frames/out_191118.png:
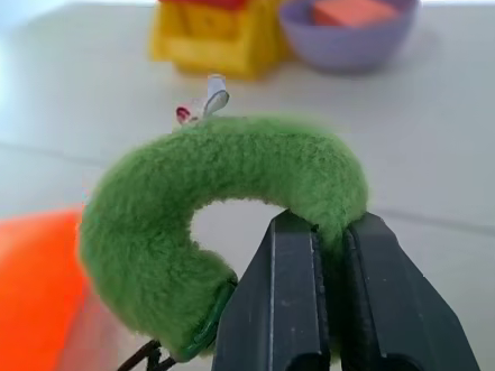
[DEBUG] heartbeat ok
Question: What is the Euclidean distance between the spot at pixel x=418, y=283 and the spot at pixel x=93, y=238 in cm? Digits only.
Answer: 5.8

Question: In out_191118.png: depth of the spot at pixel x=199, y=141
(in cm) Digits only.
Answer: 8.8

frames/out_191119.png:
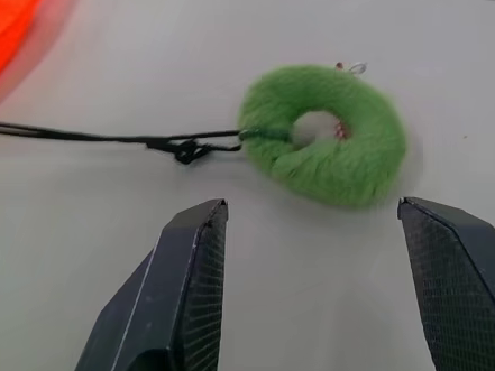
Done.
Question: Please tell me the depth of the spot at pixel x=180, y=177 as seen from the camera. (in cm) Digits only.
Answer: 18.3

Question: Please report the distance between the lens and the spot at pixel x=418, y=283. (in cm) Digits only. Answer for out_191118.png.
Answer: 6.6

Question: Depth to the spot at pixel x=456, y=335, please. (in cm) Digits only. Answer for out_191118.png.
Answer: 6.1

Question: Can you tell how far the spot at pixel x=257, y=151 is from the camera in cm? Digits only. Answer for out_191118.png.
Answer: 8.7

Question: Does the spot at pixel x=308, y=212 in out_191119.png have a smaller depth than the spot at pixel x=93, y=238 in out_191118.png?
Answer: nope

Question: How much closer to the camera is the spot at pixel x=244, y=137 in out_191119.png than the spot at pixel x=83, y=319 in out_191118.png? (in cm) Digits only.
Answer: 4.6

